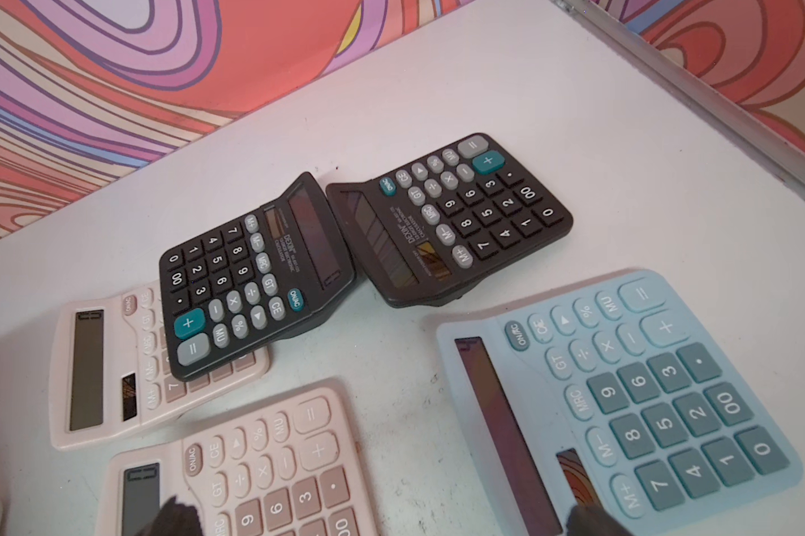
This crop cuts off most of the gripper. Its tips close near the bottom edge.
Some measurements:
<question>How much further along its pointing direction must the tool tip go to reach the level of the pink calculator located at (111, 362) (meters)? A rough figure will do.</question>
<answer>0.18 meters</answer>
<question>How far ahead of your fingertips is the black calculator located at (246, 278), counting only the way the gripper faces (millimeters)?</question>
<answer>209 millimeters</answer>
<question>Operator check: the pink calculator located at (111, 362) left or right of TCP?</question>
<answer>left</answer>
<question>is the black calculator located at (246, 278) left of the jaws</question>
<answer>yes</answer>
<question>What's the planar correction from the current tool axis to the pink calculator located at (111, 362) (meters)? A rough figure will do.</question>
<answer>0.22 meters left, then 0.08 meters down</answer>
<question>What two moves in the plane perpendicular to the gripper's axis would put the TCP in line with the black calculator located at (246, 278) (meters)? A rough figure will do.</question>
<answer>0.11 meters left, then 0.02 meters down</answer>
